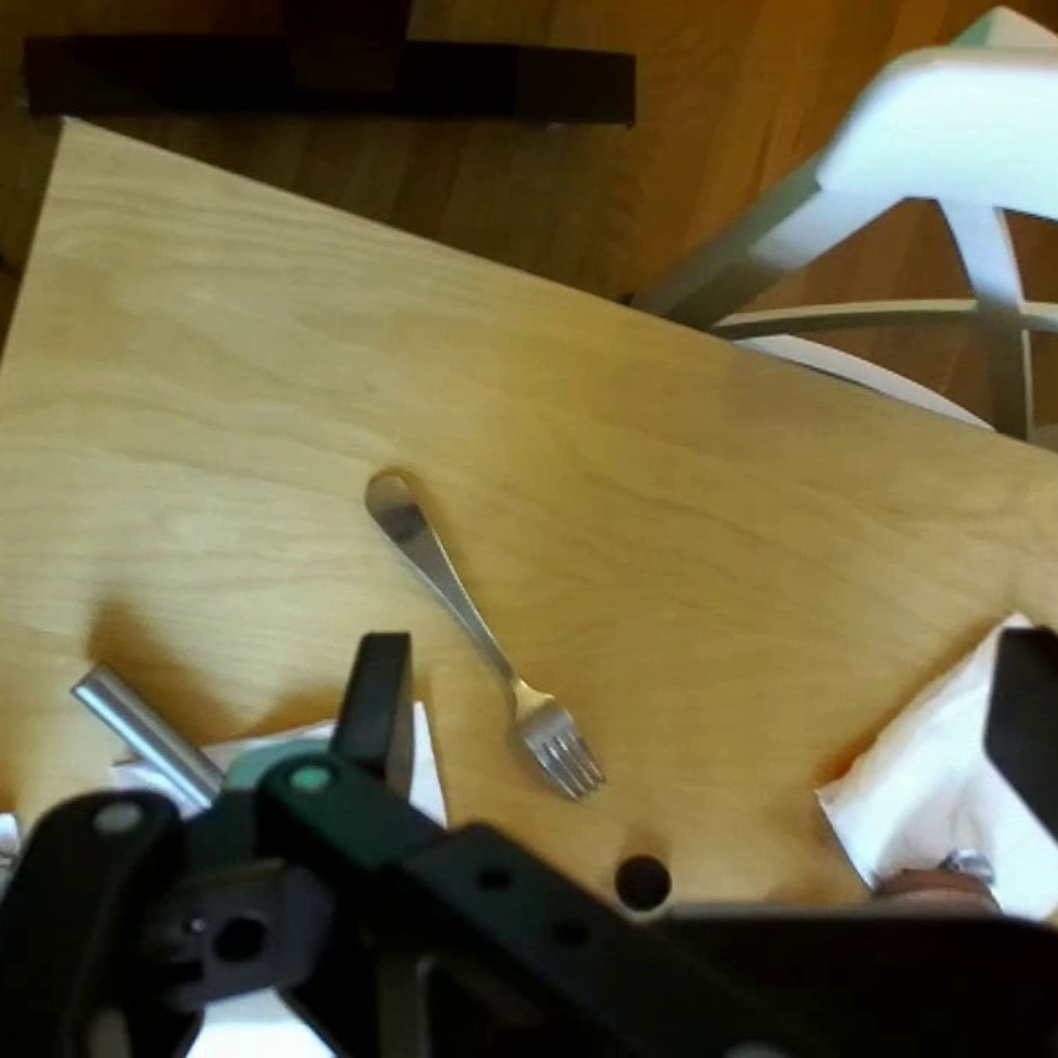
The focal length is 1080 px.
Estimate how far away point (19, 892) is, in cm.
9.6
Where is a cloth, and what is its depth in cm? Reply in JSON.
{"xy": [919, 803], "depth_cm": 61.7}
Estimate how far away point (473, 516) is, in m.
0.555
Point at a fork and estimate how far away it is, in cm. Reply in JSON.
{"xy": [547, 732], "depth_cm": 55.9}
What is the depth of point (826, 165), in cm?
46.6
